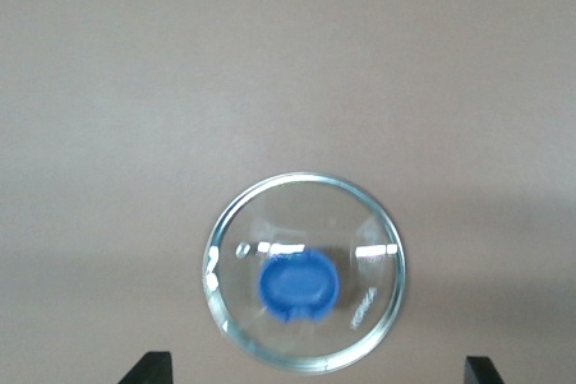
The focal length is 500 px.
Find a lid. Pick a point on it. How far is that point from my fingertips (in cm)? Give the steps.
Where the fingertips would meet: at (319, 383), depth: about 16.4 cm
Lid: at (304, 264), depth: about 37.1 cm
Ahead = object depth - fingertip depth = 37.1 - 16.4 = 20.7 cm
Right of the fingertips: about -2.4 cm
Down from the fingertips: about -1.1 cm
Total distance = sqrt(ahead^2 + right^2 + down^2) = sqrt(20.7^2 + (-2.4)^2 + (-1.1)^2) = 20.9 cm
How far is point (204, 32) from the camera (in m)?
0.422
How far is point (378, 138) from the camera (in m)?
0.422
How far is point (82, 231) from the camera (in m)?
0.431
